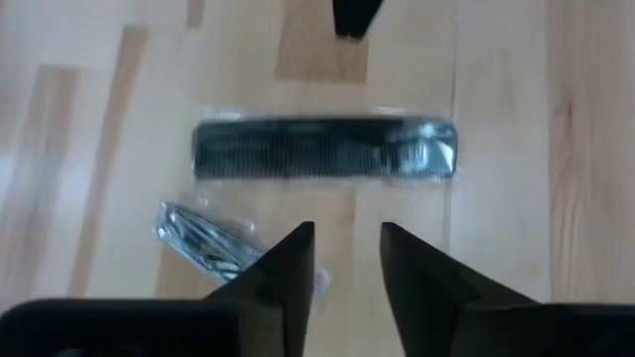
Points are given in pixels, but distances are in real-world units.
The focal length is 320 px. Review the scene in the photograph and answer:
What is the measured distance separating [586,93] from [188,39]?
197 millimetres

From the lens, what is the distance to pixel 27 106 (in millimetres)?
168

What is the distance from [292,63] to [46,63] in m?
0.133

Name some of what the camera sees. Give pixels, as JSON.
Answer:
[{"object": "crinkly clear packet", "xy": [203, 238]}]

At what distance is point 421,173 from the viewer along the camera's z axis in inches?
5.82

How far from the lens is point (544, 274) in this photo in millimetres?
136

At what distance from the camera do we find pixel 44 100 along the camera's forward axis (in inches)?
6.60

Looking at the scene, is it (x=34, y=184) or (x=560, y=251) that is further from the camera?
(x=34, y=184)

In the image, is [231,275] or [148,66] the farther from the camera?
[148,66]

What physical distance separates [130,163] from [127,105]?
31 mm

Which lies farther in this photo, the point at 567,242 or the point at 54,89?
the point at 54,89

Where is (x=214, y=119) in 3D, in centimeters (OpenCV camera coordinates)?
(-5.1, -3.0, 15.9)

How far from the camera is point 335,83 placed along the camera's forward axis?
158 mm

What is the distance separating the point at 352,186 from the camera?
149 millimetres

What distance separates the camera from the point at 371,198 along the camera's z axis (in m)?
0.147

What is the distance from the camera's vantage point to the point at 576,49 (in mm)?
153

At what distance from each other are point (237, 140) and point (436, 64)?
0.103 m

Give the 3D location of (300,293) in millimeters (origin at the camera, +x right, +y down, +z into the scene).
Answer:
(-4, 26, 74)
